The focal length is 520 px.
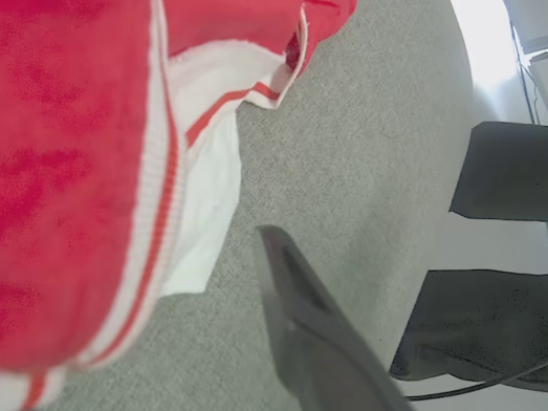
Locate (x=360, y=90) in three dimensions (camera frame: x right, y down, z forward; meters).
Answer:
(0.045, -0.061, 0.281)

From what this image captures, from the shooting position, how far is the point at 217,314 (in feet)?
0.622

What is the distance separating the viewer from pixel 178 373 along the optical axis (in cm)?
17.5

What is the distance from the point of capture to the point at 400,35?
325mm

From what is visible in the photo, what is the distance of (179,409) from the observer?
17.5 centimetres

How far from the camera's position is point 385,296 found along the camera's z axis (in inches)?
11.36

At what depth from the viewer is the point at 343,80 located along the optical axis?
0.878ft

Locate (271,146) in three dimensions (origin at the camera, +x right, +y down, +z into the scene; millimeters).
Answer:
(-1, -25, 219)

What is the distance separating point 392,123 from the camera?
306mm

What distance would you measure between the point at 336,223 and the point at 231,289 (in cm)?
7.9

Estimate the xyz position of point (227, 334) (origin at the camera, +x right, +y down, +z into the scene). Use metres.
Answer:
(-0.018, 0.047, 0.194)

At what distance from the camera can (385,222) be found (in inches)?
11.50

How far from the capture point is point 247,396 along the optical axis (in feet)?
0.665
